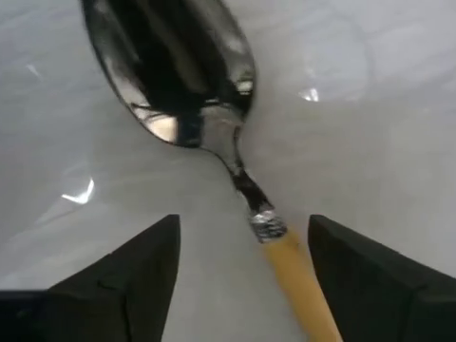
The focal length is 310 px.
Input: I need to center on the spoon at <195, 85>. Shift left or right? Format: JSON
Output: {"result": "left"}
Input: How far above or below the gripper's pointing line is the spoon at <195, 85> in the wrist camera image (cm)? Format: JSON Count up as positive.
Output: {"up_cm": 4.8}
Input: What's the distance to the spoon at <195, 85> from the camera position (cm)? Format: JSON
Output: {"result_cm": 10.2}
